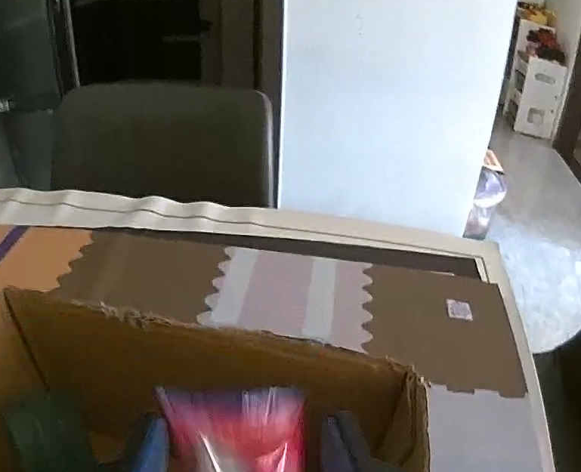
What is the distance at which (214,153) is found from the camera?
2.192 ft

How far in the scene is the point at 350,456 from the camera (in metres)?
0.088

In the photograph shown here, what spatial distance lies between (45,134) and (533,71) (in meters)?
3.002

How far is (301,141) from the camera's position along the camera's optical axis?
1313 mm

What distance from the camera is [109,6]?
2.924 metres

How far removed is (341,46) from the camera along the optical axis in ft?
3.757

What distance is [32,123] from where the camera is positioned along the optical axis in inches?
61.71

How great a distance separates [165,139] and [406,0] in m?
0.763

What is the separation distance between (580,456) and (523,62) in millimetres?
3145

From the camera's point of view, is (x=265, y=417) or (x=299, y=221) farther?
(x=299, y=221)

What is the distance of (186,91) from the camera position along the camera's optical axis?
0.668 m

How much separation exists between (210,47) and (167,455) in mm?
1555

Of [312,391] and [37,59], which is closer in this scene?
[312,391]

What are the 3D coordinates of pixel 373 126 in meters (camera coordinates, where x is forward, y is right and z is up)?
(1.256, 0.232, 0.305)

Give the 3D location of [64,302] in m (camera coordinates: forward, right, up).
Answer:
(0.221, -0.118, -0.033)

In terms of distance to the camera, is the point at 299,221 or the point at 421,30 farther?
the point at 421,30

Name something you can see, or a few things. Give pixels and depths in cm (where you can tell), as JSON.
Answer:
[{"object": "dark green packet", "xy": [48, 444]}, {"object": "open cardboard box", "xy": [161, 325], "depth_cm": 21.5}]

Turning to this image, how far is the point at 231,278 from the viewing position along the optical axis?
47.3cm
